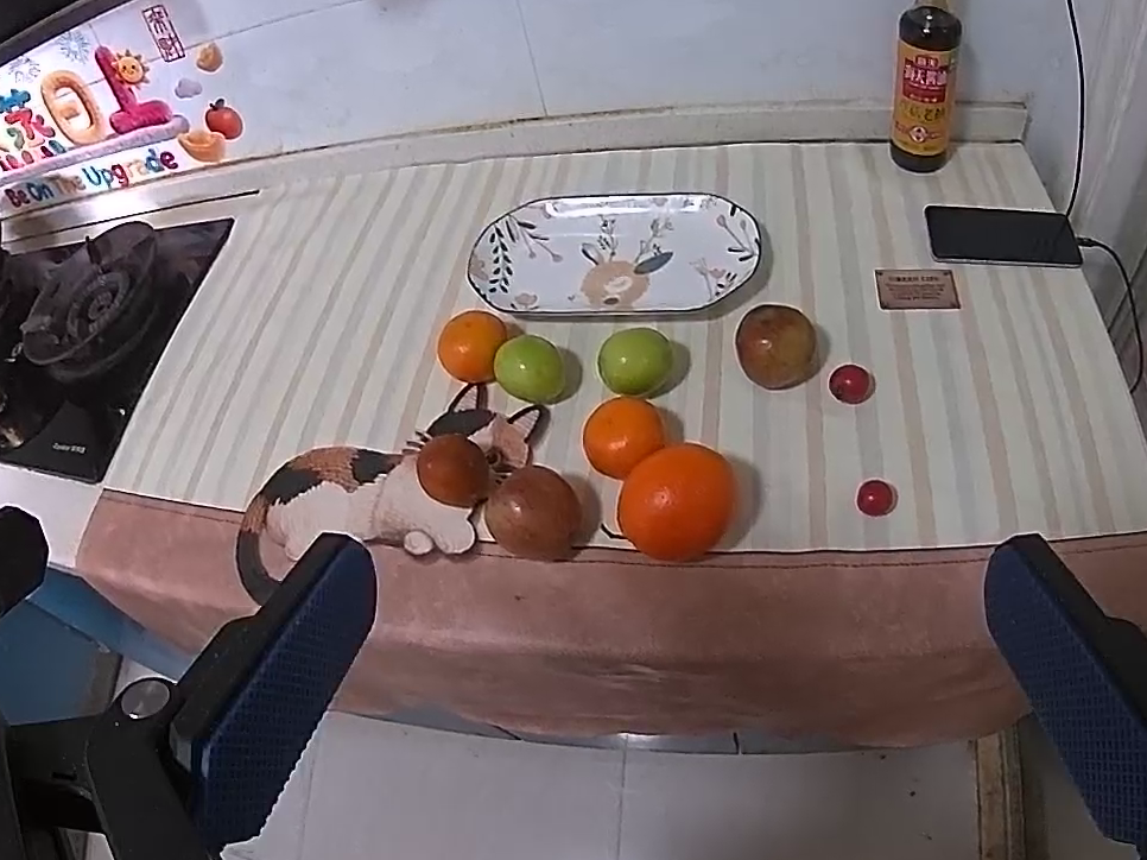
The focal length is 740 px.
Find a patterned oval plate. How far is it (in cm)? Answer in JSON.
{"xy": [656, 254], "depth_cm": 70.6}
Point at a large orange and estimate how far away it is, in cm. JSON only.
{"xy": [675, 500], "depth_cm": 47.7}
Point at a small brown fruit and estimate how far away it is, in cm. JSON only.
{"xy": [450, 468], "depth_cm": 53.5}
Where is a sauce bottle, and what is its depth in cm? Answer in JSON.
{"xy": [932, 29], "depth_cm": 63.9}
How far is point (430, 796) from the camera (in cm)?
105.3
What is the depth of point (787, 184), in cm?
76.7
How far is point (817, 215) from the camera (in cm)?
73.2
